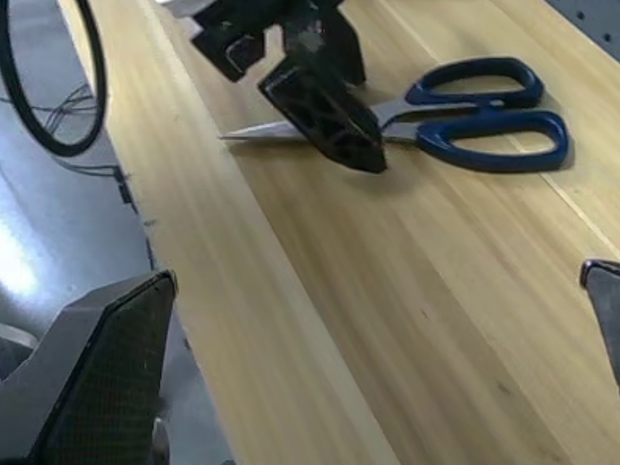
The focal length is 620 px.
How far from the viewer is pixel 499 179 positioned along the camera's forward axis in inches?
12.00

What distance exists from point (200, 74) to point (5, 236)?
0.842 meters

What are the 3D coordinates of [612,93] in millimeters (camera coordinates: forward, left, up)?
(343, -169, 78)

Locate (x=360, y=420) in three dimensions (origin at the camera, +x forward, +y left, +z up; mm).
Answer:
(236, -19, -72)

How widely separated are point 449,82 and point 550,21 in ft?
0.301

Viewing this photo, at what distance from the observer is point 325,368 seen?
249 millimetres

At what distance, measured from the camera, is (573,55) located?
1.195ft

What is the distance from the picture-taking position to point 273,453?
0.230m

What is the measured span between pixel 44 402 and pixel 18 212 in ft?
3.697

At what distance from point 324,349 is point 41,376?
0.190m

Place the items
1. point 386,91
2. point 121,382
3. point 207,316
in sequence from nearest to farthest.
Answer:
point 121,382
point 207,316
point 386,91

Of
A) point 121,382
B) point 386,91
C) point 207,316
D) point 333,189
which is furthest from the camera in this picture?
point 386,91

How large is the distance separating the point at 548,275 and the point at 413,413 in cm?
8.9

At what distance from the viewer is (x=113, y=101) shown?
34.8 cm

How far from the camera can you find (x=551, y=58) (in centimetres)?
36.2

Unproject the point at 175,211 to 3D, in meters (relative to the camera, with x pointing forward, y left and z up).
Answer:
(0.299, 0.065, 0.010)

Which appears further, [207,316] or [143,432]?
[207,316]

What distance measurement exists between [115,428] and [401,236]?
0.220 meters

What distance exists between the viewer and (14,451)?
0.199 feet

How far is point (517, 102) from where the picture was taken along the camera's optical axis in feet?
1.086

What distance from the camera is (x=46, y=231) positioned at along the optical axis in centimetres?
106.2

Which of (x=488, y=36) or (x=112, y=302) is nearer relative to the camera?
(x=112, y=302)
